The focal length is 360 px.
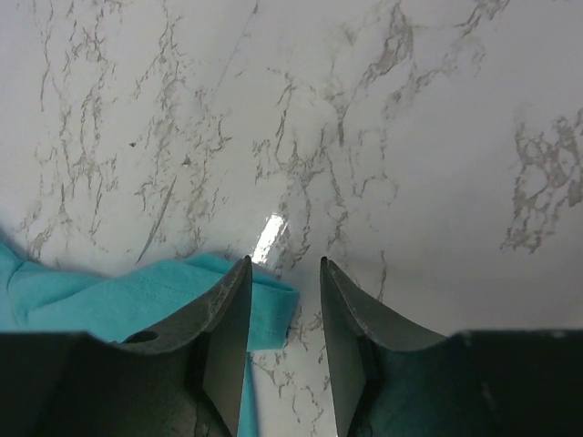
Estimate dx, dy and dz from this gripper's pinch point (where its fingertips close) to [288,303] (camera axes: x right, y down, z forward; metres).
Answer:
(0.001, 0.017, 0.012)

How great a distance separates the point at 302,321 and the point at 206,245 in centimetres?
6.1

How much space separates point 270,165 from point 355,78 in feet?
0.18

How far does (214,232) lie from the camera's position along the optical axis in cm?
17.9

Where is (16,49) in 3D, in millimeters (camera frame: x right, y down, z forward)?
(-175, -109, 227)

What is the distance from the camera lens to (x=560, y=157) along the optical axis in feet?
0.43

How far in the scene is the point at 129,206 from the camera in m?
0.20

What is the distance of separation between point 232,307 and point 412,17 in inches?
5.43

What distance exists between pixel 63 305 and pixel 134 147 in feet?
0.31

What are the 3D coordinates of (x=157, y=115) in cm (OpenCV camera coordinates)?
(-7.1, -5.6, 19.1)

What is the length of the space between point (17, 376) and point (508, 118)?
0.527ft

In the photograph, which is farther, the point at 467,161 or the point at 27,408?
the point at 467,161

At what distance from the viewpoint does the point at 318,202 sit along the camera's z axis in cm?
16.1

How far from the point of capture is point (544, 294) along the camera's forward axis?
13.2 cm

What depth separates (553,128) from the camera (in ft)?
0.43

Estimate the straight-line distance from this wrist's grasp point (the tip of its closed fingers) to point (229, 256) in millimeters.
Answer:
39

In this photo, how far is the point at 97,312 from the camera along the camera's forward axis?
0.18 metres

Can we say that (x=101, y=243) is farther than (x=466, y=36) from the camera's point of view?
Yes

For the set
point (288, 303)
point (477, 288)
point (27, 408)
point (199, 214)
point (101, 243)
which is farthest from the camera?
point (101, 243)

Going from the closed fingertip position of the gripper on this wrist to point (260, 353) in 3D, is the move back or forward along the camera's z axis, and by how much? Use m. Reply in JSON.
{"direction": "forward", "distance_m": 0.021}

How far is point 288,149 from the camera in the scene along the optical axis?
0.545ft

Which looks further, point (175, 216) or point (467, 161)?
point (175, 216)

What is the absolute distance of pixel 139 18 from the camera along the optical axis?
19.5 centimetres

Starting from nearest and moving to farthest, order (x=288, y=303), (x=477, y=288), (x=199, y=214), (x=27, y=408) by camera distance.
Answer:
(x=27, y=408) → (x=477, y=288) → (x=288, y=303) → (x=199, y=214)

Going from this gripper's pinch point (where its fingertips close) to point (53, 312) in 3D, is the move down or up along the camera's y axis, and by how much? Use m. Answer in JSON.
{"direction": "down", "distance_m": 0.031}

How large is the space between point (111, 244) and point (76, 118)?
0.260 feet

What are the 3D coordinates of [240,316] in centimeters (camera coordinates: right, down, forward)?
(-1.5, 3.0, 11.2)
